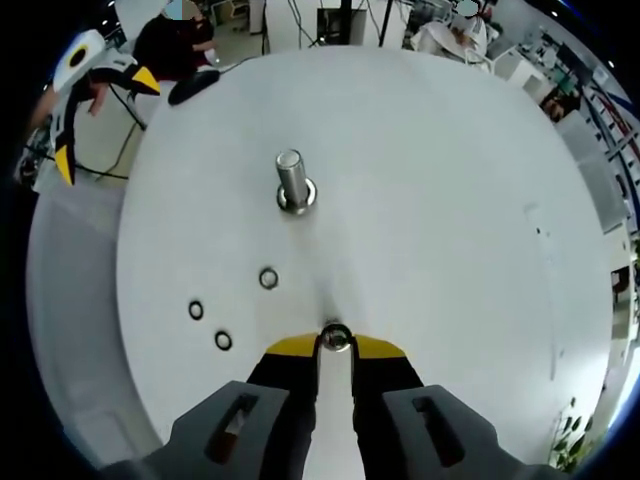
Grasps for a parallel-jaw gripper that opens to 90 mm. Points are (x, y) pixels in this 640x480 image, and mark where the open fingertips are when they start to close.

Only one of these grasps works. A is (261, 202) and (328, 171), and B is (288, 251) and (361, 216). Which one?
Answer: A

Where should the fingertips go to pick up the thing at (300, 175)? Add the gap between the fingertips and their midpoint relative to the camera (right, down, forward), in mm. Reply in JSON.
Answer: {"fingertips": [[269, 185], [320, 181]], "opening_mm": 41, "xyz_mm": [-25, -49, 161]}

